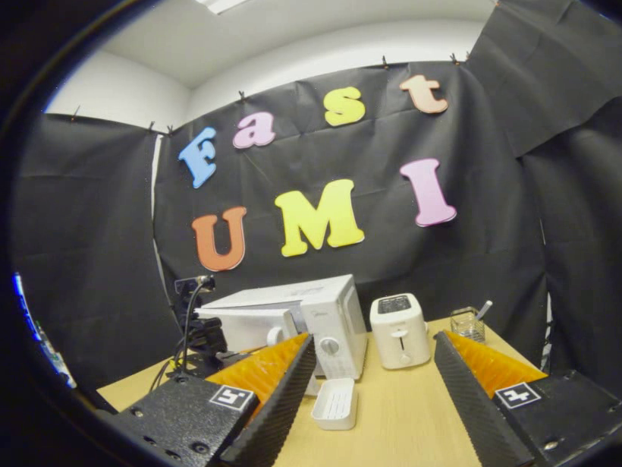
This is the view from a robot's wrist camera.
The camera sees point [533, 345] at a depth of 0.63 meters.
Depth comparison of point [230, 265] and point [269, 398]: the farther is point [230, 265].
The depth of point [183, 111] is 1.67 meters.
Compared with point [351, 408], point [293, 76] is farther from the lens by 0.94 meters.
